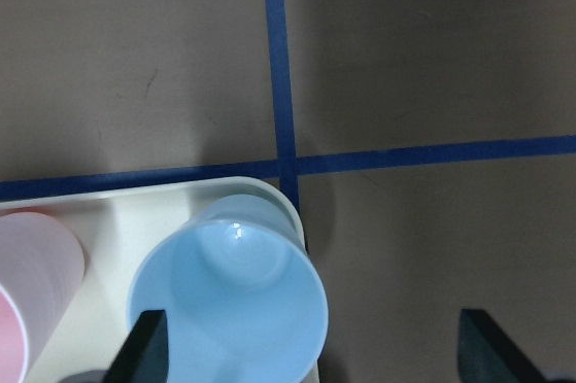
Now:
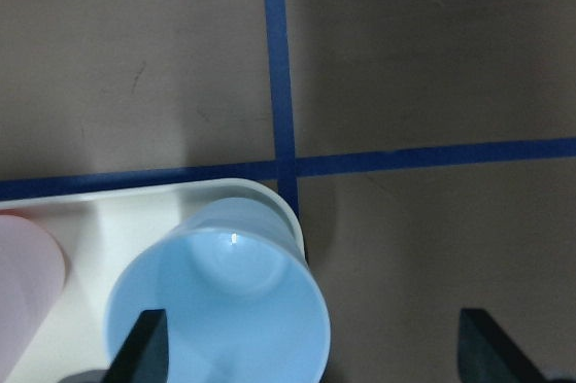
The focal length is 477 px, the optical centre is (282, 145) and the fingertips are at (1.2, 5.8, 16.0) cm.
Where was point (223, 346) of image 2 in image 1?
[231, 331]
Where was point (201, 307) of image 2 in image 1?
[211, 296]
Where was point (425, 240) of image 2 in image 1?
[417, 234]
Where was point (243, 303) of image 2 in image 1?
[249, 292]
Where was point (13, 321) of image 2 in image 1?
[44, 308]
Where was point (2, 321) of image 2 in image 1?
[35, 307]
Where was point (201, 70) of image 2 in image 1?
[208, 79]
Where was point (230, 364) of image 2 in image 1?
[238, 347]
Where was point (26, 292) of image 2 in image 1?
[53, 282]
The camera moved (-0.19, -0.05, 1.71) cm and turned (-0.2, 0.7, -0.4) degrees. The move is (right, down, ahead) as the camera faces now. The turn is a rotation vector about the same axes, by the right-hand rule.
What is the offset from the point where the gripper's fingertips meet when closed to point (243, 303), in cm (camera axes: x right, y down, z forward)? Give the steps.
Same point in image 1: (249, 292)
Lens distortion: small
Corrected for the turn = (249, 292) rotated by (0.2, -0.7, 0.4) degrees = (242, 290)
Parallax in y = 290 - 303 = -13 px
Pixels from centre = 290 - 145 = 145 px
Depth = (focal length · move down - pixels from centre · move ahead) / parallax = (477 · (-0.05) - 145 · 1.71) / (-13) = (-23.85 - 247.95) / (-13) = -271.8 / (-13) = 20.9 cm
Right of the camera = (x - centre x) · depth / focal length = (243 - 282) · 20.9 / 477 = -1.7 cm
Down from the camera = (y - centre y) · depth / focal length = (303 - 145) · 20.9 / 477 = 6.9 cm
From the fingertips = (right, down, depth) - fingertips = (-1.7, 6.9, 20.9) - (1.2, 5.8, 16.0) = (-2.9, 1.1, 4.9) cm
Between the fingers? no
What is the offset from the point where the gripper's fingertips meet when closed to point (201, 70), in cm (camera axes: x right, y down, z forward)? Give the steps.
Same point in image 1: (208, 79)
Lens distortion: small
Corrected for the turn = (208, 79) rotated by (0.2, -0.7, 0.4) degrees = (202, 77)
Parallax in y = 77 - 70 = 7 px, too small to triangulate
Depth by eye ≈ 20.8 cm
Right of the camera = (x - centre x) · depth / focal length = (201 - 282) · 20.8 / 477 = -3.5 cm
Down from the camera = (y - centre y) · depth / focal length = (70 - 145) · 20.8 / 477 = -3.3 cm
From the fingertips = (right, down, depth) - fingertips = (-3.5, -3.3, 20.8) - (1.2, 5.8, 16.0) = (-4.7, -9.1, 4.8) cm
Between the fingers? no
